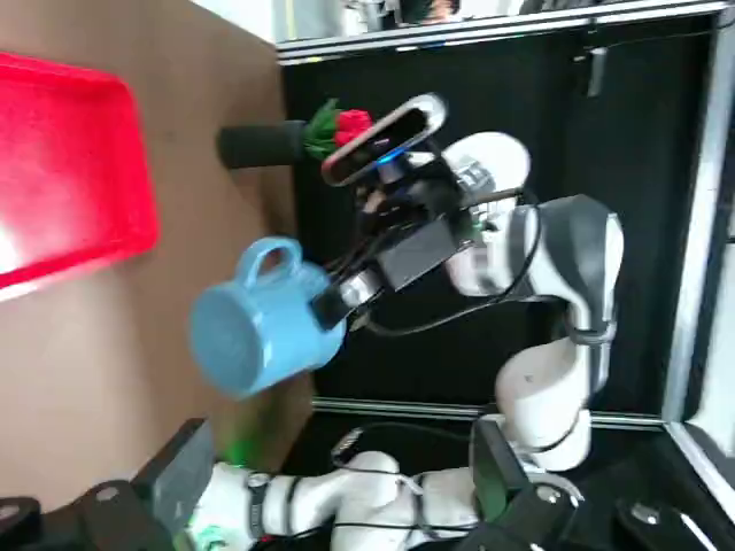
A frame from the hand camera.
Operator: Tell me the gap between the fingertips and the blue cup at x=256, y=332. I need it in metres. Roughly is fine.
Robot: 0.17 m
